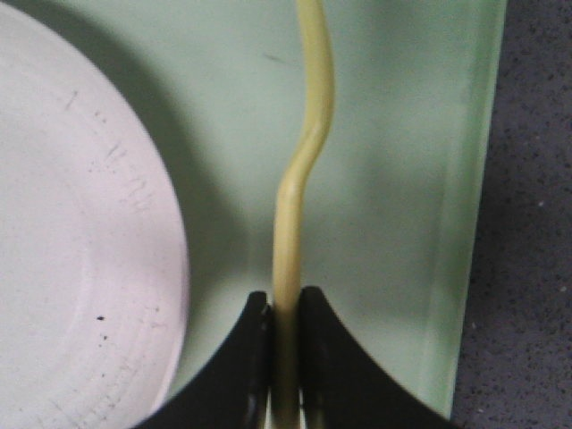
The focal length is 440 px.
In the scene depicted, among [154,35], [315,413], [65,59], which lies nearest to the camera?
[315,413]

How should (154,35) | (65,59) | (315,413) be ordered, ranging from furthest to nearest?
(154,35), (65,59), (315,413)

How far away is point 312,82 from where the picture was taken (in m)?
0.148

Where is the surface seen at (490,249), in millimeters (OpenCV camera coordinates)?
(85, 19, 181)

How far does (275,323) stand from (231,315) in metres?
0.083

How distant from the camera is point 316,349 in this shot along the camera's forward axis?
3.29 inches

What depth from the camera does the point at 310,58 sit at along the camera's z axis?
157 millimetres

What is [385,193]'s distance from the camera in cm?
17.7

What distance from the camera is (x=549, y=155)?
7.09 inches

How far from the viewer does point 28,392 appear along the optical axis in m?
0.170

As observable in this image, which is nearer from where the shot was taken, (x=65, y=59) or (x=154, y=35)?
(x=65, y=59)

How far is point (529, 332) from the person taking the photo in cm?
18.4

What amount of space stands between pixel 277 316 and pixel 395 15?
0.131 m

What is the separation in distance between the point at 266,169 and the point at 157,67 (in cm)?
5.7

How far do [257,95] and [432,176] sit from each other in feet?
0.251

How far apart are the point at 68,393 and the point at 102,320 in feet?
0.102

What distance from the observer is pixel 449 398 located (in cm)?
17.1

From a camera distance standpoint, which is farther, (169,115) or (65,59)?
(169,115)

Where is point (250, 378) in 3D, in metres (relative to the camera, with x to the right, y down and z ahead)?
(-0.006, 0.029, 0.075)

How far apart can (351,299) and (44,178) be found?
128 mm

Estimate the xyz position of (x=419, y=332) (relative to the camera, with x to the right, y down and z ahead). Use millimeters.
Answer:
(55, 52, 180)

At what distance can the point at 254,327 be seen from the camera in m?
0.092
